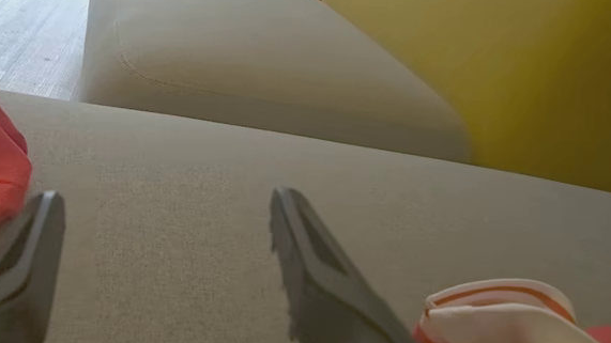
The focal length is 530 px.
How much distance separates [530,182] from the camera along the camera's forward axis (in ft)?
1.946

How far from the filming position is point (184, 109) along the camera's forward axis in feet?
2.184

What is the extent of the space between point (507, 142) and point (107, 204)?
0.665 m

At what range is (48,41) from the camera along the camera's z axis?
4.482 ft

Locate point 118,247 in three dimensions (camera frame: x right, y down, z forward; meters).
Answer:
(-0.106, 0.045, 0.291)

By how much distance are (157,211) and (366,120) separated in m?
0.485

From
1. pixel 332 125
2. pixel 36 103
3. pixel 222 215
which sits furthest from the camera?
pixel 332 125

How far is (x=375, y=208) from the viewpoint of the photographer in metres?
0.427

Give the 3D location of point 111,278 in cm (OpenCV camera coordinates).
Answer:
(-10.2, 5.9, 27.0)

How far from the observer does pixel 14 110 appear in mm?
385

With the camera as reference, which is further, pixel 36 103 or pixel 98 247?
pixel 36 103

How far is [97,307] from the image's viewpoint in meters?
0.252

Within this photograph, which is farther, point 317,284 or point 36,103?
point 36,103

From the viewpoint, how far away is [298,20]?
3.290 ft

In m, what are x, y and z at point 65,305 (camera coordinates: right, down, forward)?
(-0.117, 0.068, 0.246)

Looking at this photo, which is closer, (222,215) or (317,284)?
(317,284)

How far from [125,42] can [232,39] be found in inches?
6.53

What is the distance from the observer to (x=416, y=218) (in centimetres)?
43.7

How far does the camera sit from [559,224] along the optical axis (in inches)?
20.30

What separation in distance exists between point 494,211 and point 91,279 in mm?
352

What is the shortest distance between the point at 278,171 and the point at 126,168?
4.91 inches

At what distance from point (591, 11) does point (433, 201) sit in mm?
451

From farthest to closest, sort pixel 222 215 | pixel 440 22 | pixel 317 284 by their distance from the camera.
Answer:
pixel 440 22 > pixel 222 215 > pixel 317 284
